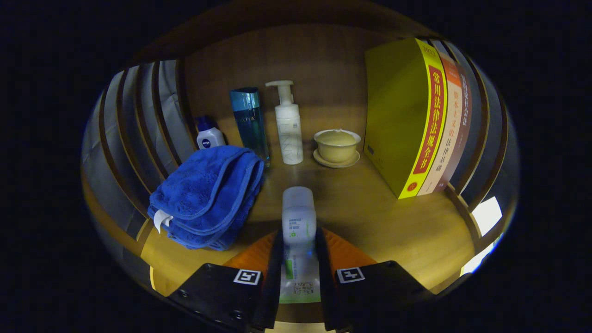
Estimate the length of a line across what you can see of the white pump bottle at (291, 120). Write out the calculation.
Actual span ~ 4.5 cm
Edge pixels: (276, 124), (300, 119)
Span in the image = sqrt((300 - 276)**2 + (124 - 119)**2) = 25 px
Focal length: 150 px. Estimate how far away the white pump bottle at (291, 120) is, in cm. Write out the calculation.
Distance from the camera = focal length * actual span / span in the image = 150 * 4.5 / 25 = 27.0 cm
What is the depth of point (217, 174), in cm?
16.5
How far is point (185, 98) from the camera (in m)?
0.236
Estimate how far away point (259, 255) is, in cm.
9.1
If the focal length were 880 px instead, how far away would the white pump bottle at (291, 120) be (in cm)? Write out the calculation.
Distance from the camera = focal length * actual span / span in the image = 880 * 4.5 / 25 = 158.4 cm
